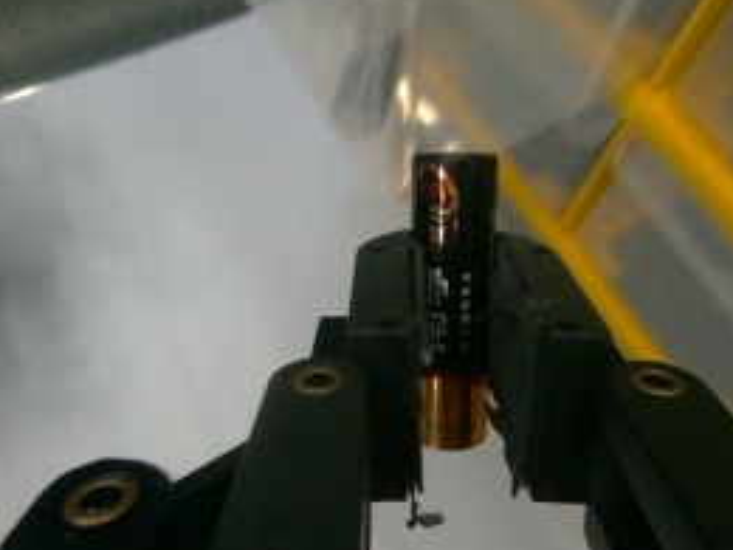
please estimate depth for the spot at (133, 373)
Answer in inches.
14.5 inches

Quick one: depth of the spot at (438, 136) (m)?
0.158 meters

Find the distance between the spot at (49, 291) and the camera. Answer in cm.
38.8 centimeters

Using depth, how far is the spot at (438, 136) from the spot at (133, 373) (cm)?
27.8 centimeters

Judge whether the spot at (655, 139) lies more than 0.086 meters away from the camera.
yes

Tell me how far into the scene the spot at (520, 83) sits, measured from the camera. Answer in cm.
15.1 centimeters

